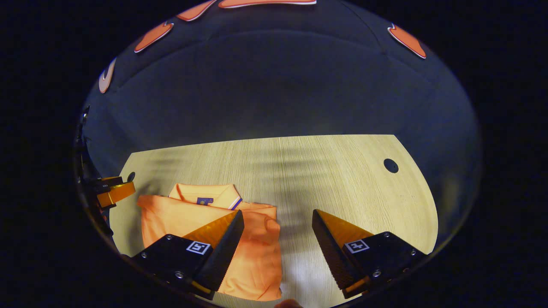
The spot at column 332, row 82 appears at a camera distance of 0.213m.
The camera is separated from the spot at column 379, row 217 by 0.193m.
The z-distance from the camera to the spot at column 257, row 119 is 0.312m.
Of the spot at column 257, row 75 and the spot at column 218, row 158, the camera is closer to the spot at column 257, row 75.
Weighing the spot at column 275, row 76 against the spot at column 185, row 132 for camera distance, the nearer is the spot at column 275, row 76.
